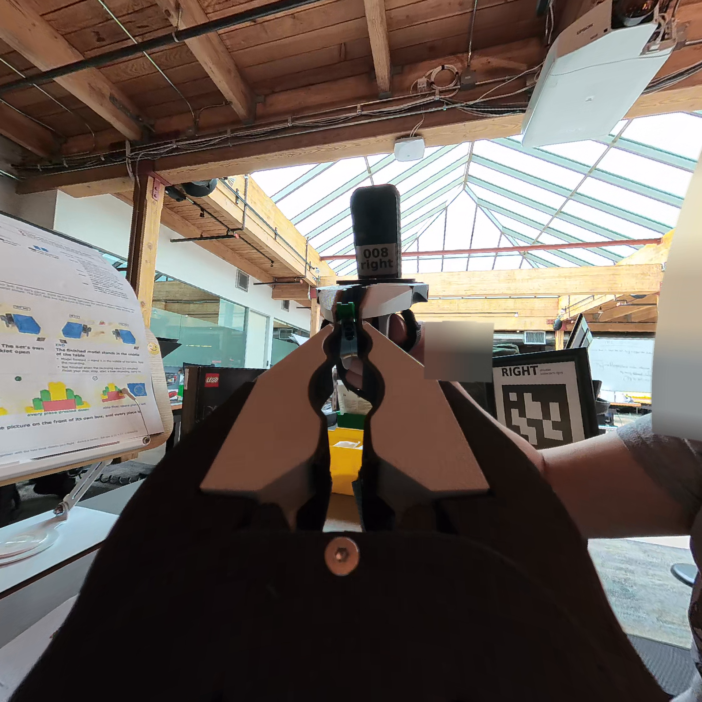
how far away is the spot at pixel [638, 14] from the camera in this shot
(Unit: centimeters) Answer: 132.3 centimeters or so.
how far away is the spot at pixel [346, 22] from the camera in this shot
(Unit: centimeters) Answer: 211.1 centimeters or so.
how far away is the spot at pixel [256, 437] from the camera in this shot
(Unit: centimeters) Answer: 7.7 centimeters or so.
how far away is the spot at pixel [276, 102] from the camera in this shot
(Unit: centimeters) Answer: 266.3 centimeters or so.
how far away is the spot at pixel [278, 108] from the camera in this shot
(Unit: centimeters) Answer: 265.6 centimeters or so.
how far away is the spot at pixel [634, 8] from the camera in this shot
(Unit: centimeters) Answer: 132.4 centimeters or so.
